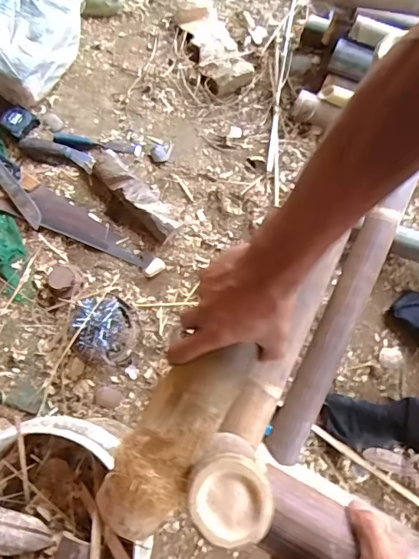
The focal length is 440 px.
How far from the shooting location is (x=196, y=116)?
1148 millimetres

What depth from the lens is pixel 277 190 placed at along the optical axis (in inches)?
44.05

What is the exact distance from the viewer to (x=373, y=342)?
1054 millimetres

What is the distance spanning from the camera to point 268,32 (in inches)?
46.55

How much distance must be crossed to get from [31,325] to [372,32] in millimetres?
1037

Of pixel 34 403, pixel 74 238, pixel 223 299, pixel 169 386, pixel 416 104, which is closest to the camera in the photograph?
pixel 416 104

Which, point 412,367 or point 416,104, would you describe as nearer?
point 416,104

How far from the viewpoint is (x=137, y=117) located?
1138mm

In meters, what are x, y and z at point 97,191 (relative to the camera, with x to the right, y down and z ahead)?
(-0.281, -0.220, 1.086)

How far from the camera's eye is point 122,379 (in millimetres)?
1001

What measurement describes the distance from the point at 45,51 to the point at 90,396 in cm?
84.4

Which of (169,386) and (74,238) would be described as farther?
(74,238)

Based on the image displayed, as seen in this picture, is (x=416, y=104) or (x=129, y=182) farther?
(x=129, y=182)

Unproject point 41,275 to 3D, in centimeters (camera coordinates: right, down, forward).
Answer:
(-40.5, -1.0, 103.7)

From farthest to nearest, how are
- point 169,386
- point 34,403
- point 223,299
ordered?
point 34,403, point 169,386, point 223,299

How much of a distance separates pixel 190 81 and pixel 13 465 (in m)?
0.970

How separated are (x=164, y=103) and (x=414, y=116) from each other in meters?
0.966

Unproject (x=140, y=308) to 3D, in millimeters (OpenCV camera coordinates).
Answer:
(-166, 68, 1042)

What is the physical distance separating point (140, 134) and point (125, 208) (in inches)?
8.31

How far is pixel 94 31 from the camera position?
46.58 inches

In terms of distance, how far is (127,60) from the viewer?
1.170 meters

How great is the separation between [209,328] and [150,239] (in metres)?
0.690

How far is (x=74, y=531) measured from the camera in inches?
26.17
